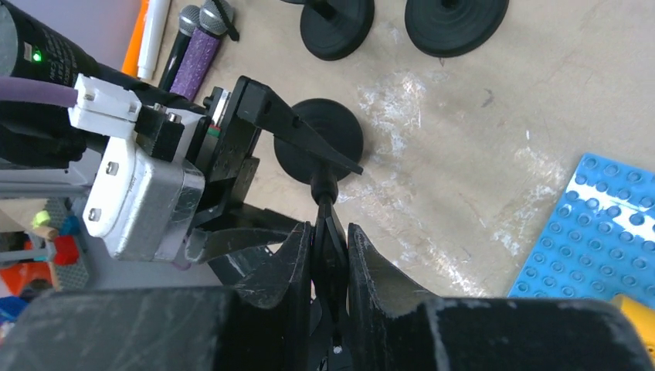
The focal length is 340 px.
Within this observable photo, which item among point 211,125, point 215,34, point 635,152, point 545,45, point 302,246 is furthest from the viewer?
point 215,34

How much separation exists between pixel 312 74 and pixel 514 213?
316 mm

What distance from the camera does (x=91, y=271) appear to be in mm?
791

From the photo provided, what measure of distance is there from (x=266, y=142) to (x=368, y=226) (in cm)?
21.4

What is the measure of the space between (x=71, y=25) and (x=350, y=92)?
1.909 ft

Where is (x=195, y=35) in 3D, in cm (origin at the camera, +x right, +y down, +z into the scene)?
(-23.0, -25.7, 55.2)

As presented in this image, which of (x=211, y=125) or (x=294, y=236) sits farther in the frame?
(x=211, y=125)

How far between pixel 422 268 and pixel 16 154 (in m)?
0.370

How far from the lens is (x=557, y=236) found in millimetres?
306

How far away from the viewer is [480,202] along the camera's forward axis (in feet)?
1.174

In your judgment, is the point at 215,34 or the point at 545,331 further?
the point at 215,34

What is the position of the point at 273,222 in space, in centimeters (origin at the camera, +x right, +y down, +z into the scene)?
(-4.3, 2.4, 24.3)

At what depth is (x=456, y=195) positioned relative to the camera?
372 mm

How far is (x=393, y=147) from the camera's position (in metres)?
0.411

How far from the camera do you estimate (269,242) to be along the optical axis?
9.44 inches

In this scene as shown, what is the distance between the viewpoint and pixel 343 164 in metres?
0.248

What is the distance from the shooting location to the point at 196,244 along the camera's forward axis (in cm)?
19.2

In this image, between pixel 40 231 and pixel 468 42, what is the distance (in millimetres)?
1046

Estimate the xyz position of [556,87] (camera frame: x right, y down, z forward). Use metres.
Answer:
(0.217, -0.100, 0.323)

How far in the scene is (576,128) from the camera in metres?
0.315

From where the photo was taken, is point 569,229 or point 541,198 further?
point 541,198

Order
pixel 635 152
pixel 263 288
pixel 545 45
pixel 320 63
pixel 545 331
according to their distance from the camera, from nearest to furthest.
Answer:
pixel 545 331
pixel 263 288
pixel 635 152
pixel 545 45
pixel 320 63

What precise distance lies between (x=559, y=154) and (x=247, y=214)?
0.296 m
